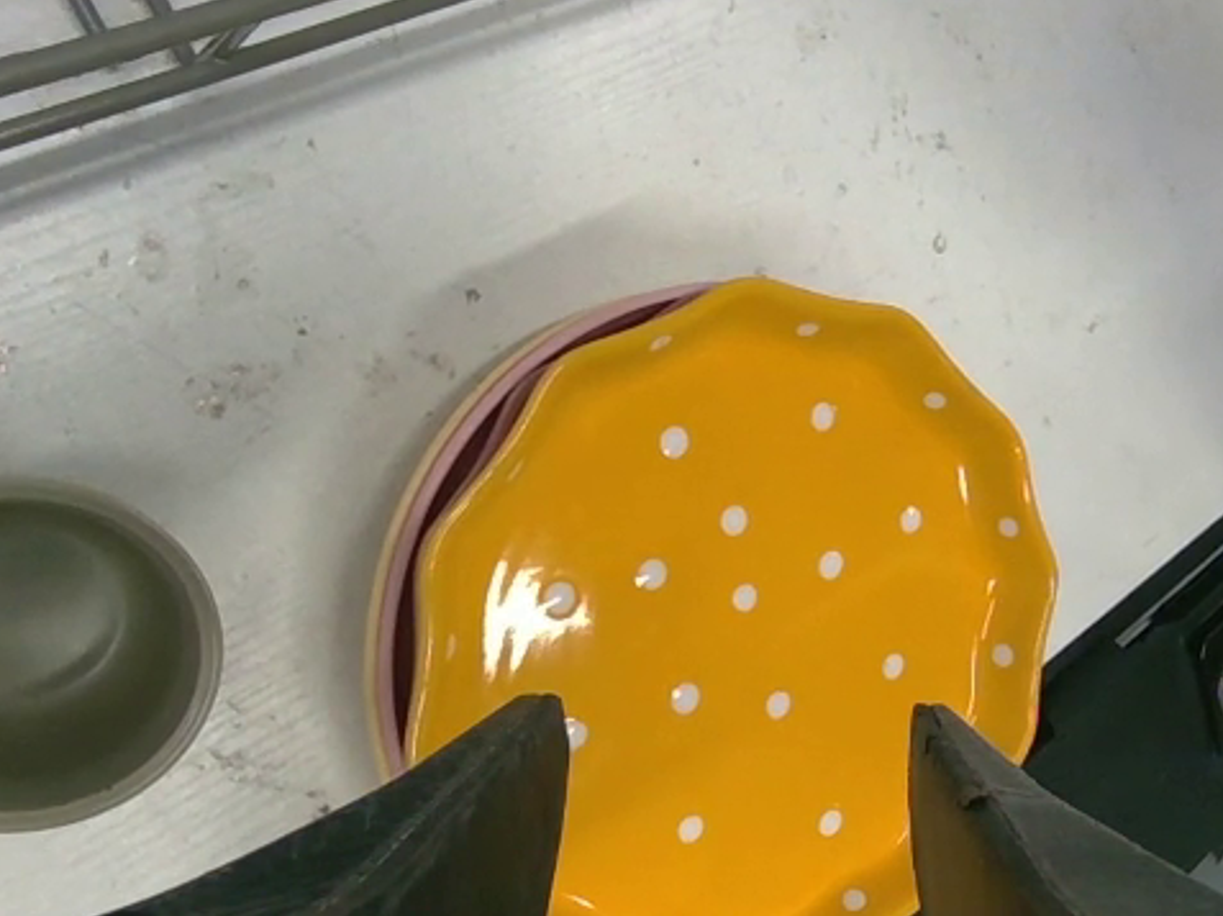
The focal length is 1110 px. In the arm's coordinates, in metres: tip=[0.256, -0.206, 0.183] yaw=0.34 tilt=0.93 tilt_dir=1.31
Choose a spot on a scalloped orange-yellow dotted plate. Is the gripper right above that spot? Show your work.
Scalloped orange-yellow dotted plate: pixel (732, 611)
Where the gripper would land: (408, 592)
Offset right in the image ≈ 0.086 m
Offset up in the image ≈ -0.012 m
Image right, in the arm's axes = (cos(yaw), sin(yaw)) = (cos(0.34), sin(0.34)) = (0.943, 0.333)
Image up, in the arm's axes = (-sin(yaw), cos(yaw)) = (-0.333, 0.943)
Move = offset right × image right + offset up × image up = 0.086 × (0.943, 0.333) + (-0.012) × (-0.333, 0.943) = (0.085, 0.017) m
Goal = tip + move = (0.256, -0.206) + (0.085, 0.017) = (0.341, -0.189) m
Length of the move = √(0.085² + 0.017²) = 0.087 m
Lined up (within 0.02 m)? 0.087 ≥ 0.02, so no
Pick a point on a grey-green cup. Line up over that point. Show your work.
Grey-green cup: pixel (8, 645)
Where the gripper would land: (408, 592)
Offset right in the image ≈ -0.076 m
Offset up in the image ≈ -0.009 m
Image right, in the arm's axes = (cos(yaw), sin(yaw)) = (cos(0.34), sin(0.34)) = (0.943, 0.333)
Image up, in the arm's axes = (-sin(yaw), cos(yaw)) = (-0.333, 0.943)
Move = offset right × image right + offset up × image up = -0.076 × (0.943, 0.333) + (-0.009) × (-0.333, 0.943) = (-0.069, -0.034) m
Goal = tip + move = (0.256, -0.206) + (-0.069, -0.034) = (0.187, -0.240) m
Length of the move = √((-0.069)² + (-0.034)²) = 0.077 m
Lined up before the move (within 0.02 m)? 0.077 ≥ 0.02, so no
